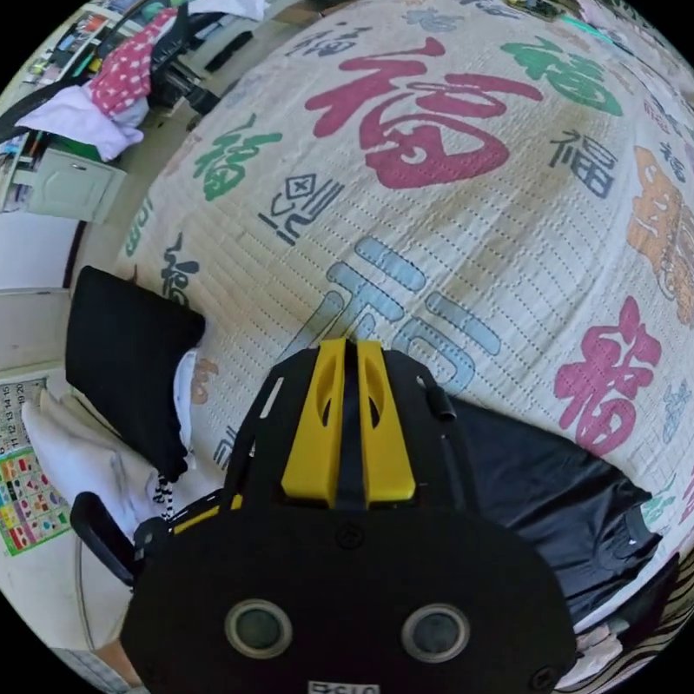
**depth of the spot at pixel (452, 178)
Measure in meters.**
0.133

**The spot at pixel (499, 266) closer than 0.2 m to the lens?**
Yes

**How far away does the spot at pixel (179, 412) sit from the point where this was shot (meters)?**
0.200

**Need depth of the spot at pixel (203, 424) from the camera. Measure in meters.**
0.206

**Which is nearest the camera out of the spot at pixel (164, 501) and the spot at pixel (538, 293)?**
spot at pixel (538, 293)

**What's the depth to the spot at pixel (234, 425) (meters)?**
0.193

